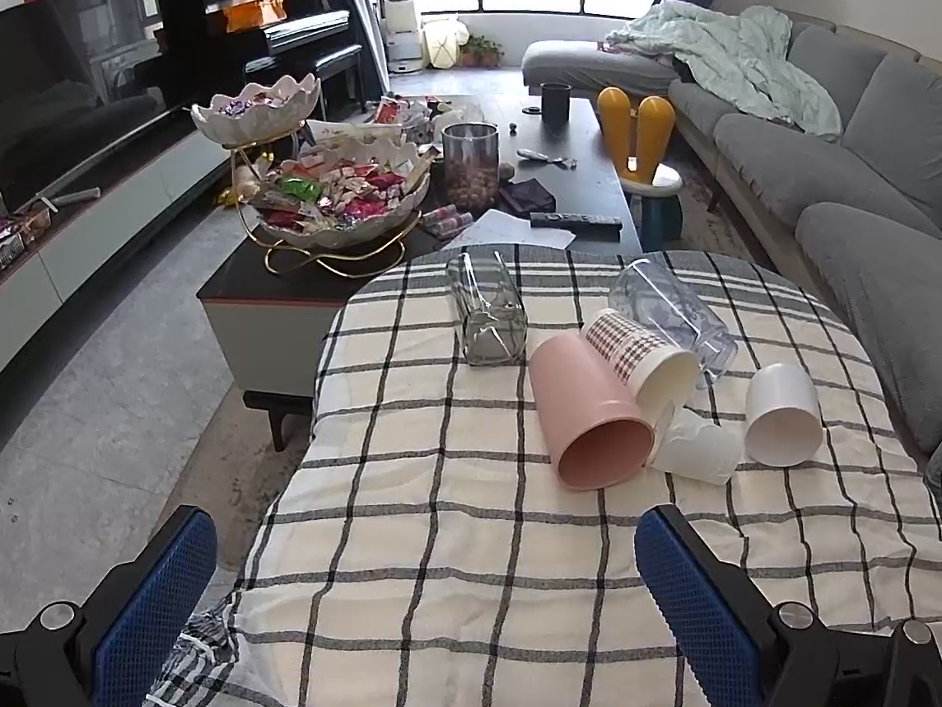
1. Looking at the picture, would you say the patterned paper cup at pixel (658, 369) is left or right of the cloth at pixel (447, 634)?
1. left
2. right
2. right
2. is the snack bowl at pixel (259, 120) left or right of the patterned paper cup at pixel (658, 369) in this picture?
1. right
2. left
2. left
3. Left or right: which way does the white cup at pixel (785, 433) travel to reach the cloth at pixel (447, 634) in this shot?
1. right
2. left
2. left
4. In this photo, with respect to the pink cup at pixel (571, 373), does the snack bowl at pixel (259, 120) appear left or right?
1. left
2. right
1. left
5. In the robot's view, is the pink cup at pixel (571, 373) narrower than 10 cm?
1. No
2. Yes
2. Yes
6. Tell me whether the patterned paper cup at pixel (658, 369) has to head closer to the camera or farther from the camera to reach the snack bowl at pixel (259, 120).
1. farther
2. closer
1. farther
7. The pink cup at pixel (571, 373) is where the snack bowl at pixel (259, 120) needs to go. Does it have to move closer to the camera or farther from the camera?
1. farther
2. closer
2. closer
8. In the image, is the snack bowl at pixel (259, 120) down or up with respect to the patterned paper cup at pixel (658, 369)?
1. up
2. down
1. up
